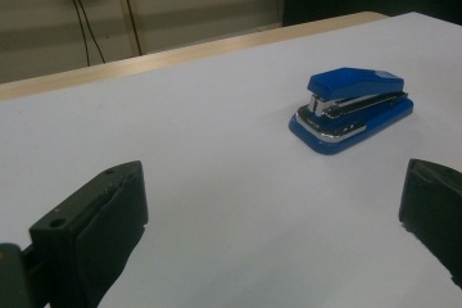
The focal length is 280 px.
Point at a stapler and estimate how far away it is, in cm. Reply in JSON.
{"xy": [359, 102], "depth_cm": 25.6}
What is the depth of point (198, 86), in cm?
32.4
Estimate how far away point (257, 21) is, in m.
1.682
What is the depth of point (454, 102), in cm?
31.0
